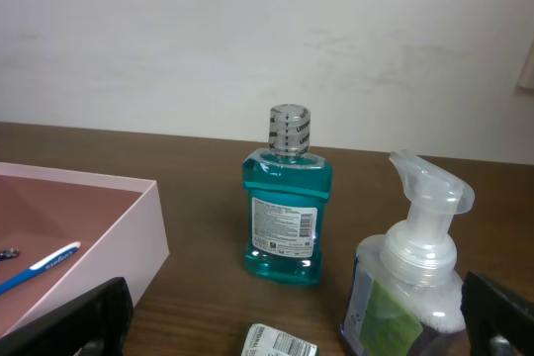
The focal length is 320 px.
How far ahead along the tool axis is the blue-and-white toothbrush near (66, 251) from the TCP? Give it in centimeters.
19.9 centimeters or so.

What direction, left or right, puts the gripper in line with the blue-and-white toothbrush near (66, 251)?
Left!

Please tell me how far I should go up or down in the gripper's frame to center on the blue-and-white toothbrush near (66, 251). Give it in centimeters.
Shift 14.0 centimeters down.

